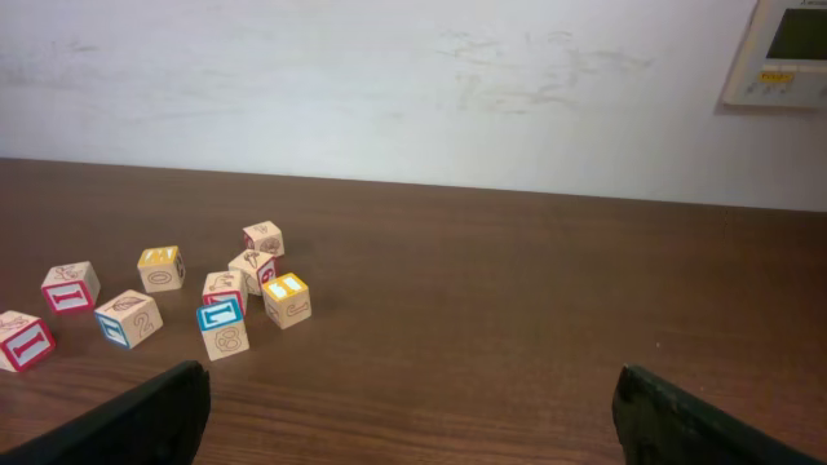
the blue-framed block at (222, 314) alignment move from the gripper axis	Left: 145 mm; down: 121 mm.
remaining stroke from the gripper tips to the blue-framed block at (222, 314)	193 mm.
